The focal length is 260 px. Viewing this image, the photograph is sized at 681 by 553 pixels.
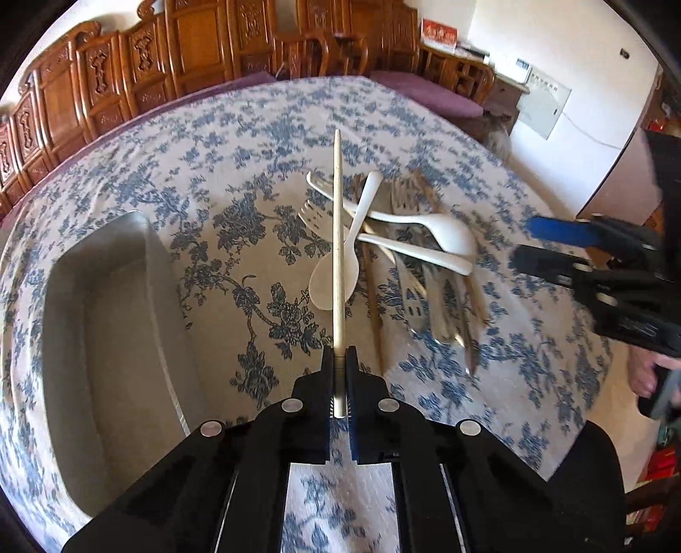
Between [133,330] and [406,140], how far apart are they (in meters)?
0.412

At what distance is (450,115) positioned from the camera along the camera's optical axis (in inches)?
31.66

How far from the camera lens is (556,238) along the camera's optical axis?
5.83 inches

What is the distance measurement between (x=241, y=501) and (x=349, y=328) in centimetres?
14.7

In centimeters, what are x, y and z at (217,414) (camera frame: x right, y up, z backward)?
(-8.0, -8.1, -14.3)

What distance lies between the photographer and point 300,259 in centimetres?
20.9

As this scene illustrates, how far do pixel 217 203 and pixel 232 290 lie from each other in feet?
0.360

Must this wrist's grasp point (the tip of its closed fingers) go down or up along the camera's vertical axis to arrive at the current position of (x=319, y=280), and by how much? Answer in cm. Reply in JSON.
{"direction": "up", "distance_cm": 4.1}

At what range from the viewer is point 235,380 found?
0.156 m

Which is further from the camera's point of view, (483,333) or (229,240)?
(229,240)

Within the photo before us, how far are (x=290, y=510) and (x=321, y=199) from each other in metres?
0.262

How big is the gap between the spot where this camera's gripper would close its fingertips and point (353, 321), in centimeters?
5.8

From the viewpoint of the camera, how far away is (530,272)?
13.0cm

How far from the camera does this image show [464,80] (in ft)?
2.865

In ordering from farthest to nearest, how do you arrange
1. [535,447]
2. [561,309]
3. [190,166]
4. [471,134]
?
[471,134] > [190,166] > [561,309] > [535,447]

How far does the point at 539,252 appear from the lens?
121 mm

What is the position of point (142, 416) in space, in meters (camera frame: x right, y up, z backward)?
(-0.141, -0.091, -0.131)

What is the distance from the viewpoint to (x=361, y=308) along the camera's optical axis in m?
0.193

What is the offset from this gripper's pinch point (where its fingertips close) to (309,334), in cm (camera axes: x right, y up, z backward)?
(-2.1, 0.4, -4.8)

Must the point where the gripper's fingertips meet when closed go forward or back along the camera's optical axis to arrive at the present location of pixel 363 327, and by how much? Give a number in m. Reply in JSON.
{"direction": "forward", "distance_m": 0.054}

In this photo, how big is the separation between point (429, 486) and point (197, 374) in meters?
0.157

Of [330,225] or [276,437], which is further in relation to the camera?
[330,225]

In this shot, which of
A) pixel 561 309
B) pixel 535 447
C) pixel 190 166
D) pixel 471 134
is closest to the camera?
pixel 535 447

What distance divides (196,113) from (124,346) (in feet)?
1.514

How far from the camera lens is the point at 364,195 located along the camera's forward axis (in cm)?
22.8

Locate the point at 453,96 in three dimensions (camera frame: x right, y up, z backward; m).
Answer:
(0.509, 0.867, -0.855)

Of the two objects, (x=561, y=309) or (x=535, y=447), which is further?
(x=561, y=309)
